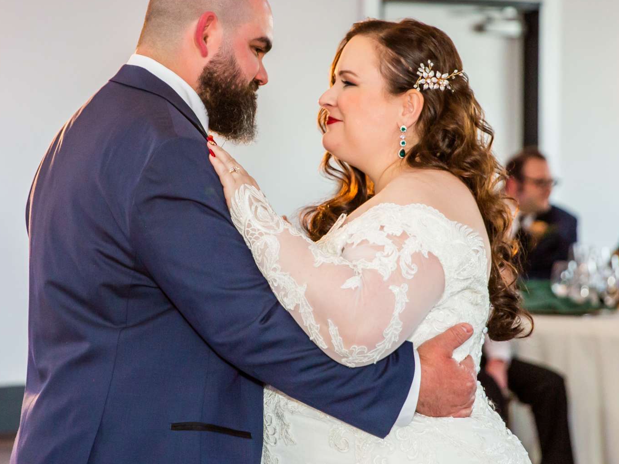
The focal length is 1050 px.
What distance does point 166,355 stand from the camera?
1.68 metres

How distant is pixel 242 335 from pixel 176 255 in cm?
16

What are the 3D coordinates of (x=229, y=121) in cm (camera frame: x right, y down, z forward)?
(-15, -20, 192)

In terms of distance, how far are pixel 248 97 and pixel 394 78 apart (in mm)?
311

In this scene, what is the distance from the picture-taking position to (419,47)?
2.08 meters

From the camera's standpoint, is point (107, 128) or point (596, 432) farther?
point (596, 432)

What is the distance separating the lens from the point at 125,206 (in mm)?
1634

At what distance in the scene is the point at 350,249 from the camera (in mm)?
1824

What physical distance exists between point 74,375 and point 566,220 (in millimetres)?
4875

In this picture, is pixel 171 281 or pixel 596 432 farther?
pixel 596 432

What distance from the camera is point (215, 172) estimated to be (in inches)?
67.8

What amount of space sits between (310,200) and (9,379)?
2283mm

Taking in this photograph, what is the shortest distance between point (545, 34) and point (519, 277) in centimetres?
540

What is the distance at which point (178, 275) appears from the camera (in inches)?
63.0

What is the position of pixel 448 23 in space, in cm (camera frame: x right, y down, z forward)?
(108, -162, 808)

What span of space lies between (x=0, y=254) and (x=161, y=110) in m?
5.10

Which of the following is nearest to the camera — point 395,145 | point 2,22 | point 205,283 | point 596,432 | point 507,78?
point 205,283

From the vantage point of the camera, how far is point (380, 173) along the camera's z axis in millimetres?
2153

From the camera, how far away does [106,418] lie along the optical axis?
166cm

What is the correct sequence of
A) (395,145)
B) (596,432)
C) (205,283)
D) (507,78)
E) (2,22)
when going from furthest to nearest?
(507,78) > (2,22) > (596,432) > (395,145) > (205,283)

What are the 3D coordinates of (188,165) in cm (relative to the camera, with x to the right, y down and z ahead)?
(-19, -10, 163)

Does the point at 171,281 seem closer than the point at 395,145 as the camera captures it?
Yes

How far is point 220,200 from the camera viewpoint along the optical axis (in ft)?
5.46
